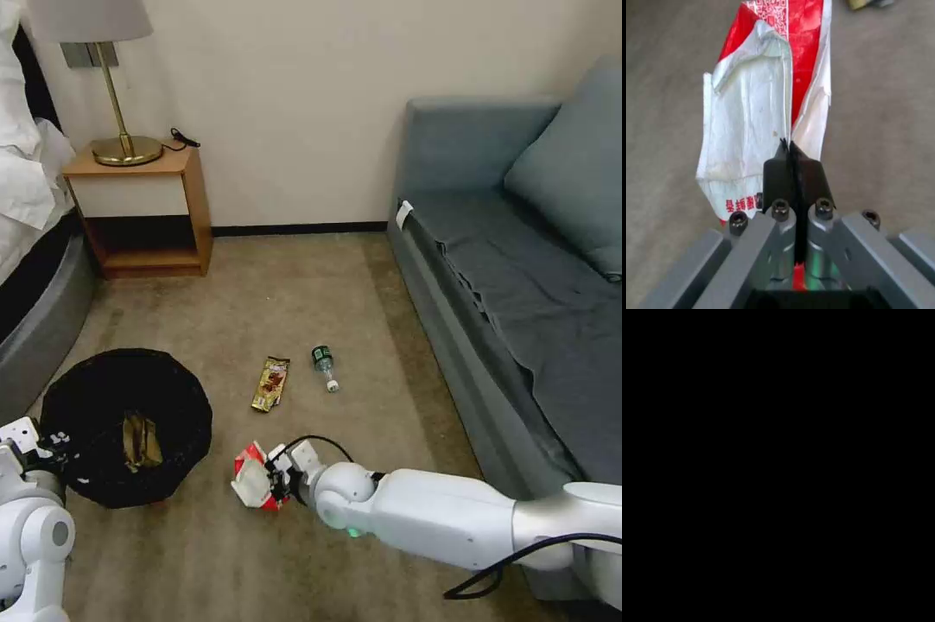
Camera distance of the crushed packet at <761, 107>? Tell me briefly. About 16.1 cm.
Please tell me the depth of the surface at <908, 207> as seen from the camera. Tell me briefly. I'd say 24.8 cm.
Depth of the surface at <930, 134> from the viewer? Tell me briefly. The depth is 27.0 cm.
